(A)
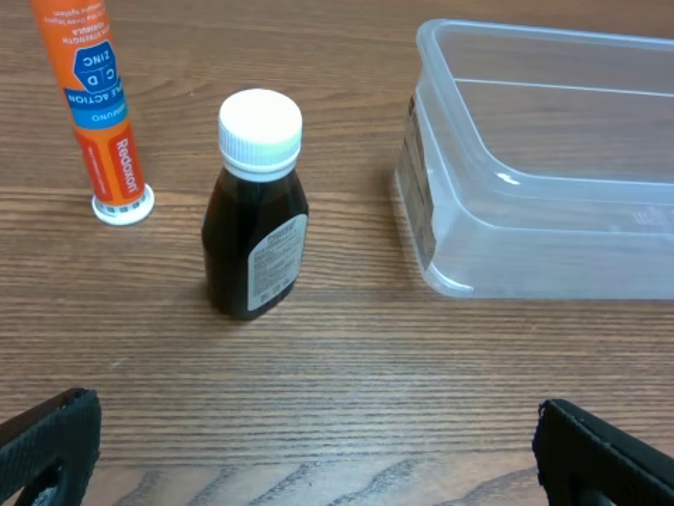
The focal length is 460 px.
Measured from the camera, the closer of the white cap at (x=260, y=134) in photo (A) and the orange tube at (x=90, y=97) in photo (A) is the white cap.
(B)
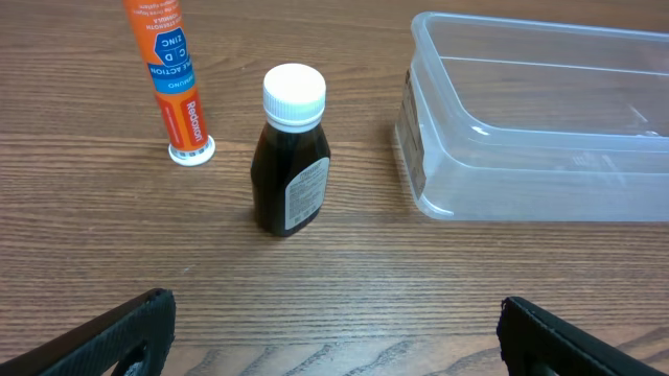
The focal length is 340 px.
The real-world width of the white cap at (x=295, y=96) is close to 3 cm.
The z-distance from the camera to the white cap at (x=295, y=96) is 15 cm.
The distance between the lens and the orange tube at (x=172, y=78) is 20 cm.
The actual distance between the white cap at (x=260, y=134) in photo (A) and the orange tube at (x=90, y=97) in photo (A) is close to 10 cm.
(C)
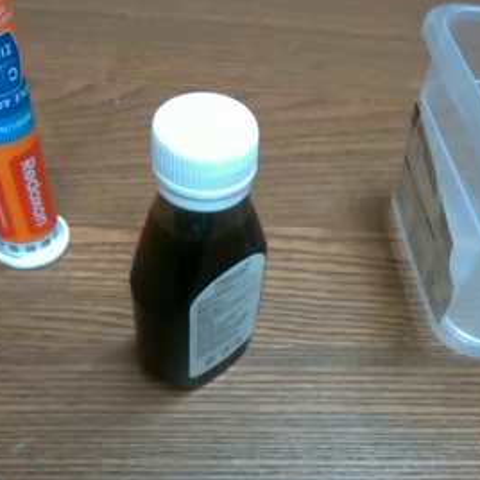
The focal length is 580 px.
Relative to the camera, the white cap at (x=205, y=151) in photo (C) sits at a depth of 15 cm.
